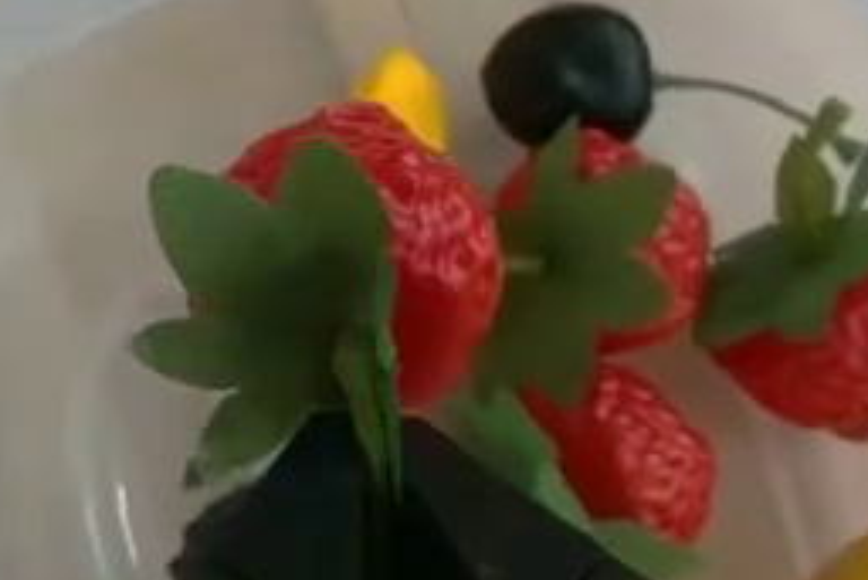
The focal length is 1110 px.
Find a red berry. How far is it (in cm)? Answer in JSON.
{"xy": [639, 462], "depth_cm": 13.8}
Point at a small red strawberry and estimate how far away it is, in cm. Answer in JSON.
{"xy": [676, 245], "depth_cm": 14.4}
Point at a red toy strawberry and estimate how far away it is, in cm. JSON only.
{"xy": [825, 306], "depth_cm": 14.5}
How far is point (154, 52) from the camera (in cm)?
18.1
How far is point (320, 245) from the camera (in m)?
0.115
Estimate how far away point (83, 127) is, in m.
0.177
